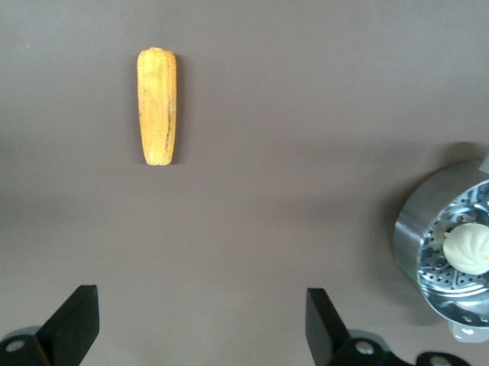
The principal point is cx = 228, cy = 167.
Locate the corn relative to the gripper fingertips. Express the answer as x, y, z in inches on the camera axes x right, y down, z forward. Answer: [-3.2, -7.5, 11.1]
